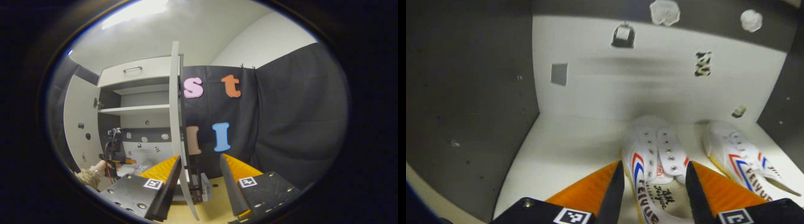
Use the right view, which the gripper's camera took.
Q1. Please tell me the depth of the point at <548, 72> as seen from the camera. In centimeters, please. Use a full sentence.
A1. The distance from the camera to the point at <548, 72> is 30.7 cm.

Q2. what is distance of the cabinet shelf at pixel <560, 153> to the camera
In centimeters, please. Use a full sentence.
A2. The estimated depth of the cabinet shelf at pixel <560, 153> from the camera is 28.4 cm.

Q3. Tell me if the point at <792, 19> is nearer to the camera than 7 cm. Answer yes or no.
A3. no

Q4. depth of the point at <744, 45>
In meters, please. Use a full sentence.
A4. In camera coordinates, the point at <744, 45> has a depth of 0.232 m.

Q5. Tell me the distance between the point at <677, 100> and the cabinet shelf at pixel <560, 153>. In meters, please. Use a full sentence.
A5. The distance of the point at <677, 100> from the cabinet shelf at pixel <560, 153> is about 0.221 m.

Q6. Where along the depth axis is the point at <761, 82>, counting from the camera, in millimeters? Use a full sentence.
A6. Seen from the camera, the point at <761, 82> lies at a depth of 271 mm.

